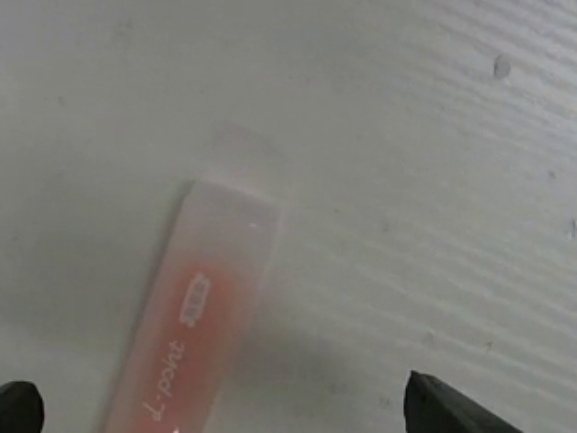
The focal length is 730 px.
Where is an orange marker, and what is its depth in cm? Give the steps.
Position in the image: (200, 304)
Edge pixels: (120, 384), (208, 415)
Apparent span = sqrt((208 - 120)^2 + (415 - 384)^2) = 93 px
Actual span ≈ 2.4 cm
Depth = focal length * actual span / apparent span = 730 * 2.4 / 93 = 18.8 cm
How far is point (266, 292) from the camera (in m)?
0.182
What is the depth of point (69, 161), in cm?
18.1
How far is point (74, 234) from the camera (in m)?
0.184
